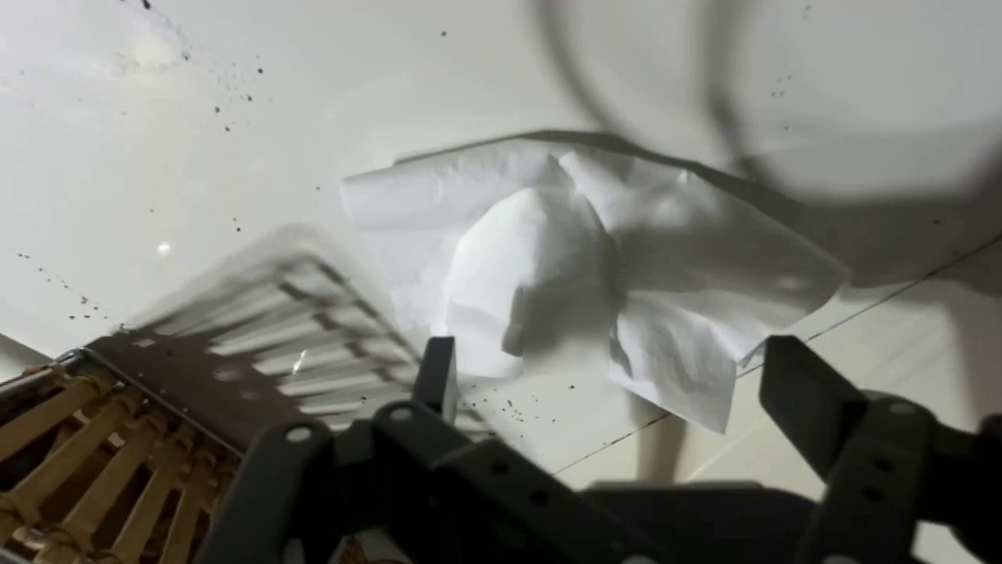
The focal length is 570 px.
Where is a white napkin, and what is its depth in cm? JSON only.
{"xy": [520, 228], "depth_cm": 18.4}
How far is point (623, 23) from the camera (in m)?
0.16
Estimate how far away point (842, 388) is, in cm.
12.7
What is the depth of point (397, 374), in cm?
25.4
